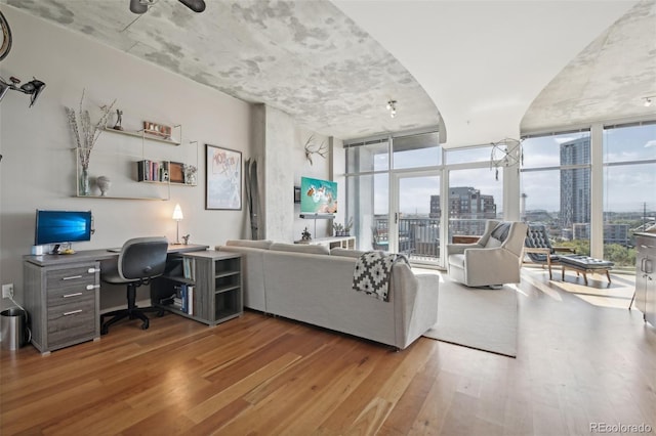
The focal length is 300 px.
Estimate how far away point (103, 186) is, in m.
3.055
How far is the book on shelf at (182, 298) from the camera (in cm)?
315.2
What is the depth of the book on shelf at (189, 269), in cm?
317.6
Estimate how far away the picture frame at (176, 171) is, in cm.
379.4
